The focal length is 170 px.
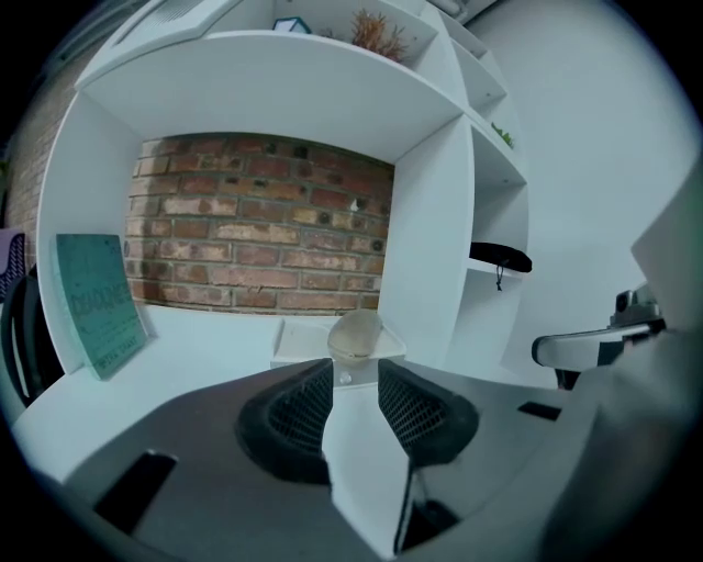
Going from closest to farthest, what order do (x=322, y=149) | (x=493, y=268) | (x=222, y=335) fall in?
(x=493, y=268)
(x=222, y=335)
(x=322, y=149)

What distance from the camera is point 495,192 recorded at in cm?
34.8

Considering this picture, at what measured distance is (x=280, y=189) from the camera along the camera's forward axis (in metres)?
0.381

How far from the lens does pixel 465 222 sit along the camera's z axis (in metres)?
0.202

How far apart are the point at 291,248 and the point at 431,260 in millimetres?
336

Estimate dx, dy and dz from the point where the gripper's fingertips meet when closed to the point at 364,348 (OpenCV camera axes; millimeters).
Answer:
(9, 52, 130)

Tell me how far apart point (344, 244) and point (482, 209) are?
42.8cm

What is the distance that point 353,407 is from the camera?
0.229m

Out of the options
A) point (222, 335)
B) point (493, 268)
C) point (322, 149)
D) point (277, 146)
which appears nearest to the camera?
point (493, 268)

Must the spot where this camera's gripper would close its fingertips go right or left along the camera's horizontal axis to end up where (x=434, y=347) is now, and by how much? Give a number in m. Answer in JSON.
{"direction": "right", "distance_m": 0.125}

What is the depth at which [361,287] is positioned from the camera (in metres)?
0.510

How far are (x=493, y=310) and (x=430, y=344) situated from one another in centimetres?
27.2

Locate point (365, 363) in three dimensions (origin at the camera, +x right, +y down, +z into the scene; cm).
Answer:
(2.0, 14.0, 25.6)

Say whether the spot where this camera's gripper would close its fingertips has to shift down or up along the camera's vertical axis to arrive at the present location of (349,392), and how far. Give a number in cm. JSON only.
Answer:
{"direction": "down", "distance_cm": 14.9}

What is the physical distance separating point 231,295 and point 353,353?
1.198ft

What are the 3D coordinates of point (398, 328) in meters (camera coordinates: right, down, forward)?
(0.099, 0.110, 0.350)

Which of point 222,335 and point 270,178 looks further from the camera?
point 270,178

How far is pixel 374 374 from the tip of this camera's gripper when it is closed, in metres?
0.213

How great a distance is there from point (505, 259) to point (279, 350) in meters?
0.442

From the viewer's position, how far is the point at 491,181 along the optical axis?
0.323 m

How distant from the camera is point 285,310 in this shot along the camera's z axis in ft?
1.442

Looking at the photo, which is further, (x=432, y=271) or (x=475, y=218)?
(x=475, y=218)

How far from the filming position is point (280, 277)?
42.2cm

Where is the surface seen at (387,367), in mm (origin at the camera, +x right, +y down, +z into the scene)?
(19, 50, 86)

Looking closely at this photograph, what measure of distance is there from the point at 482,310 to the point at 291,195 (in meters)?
0.610

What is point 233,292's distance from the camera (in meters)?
0.383
